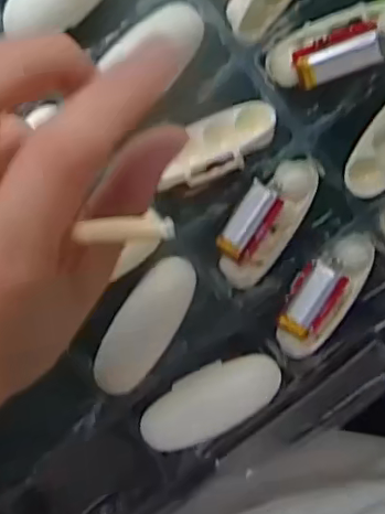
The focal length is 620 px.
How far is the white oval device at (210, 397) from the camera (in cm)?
29.0
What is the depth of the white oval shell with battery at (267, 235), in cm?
28.1
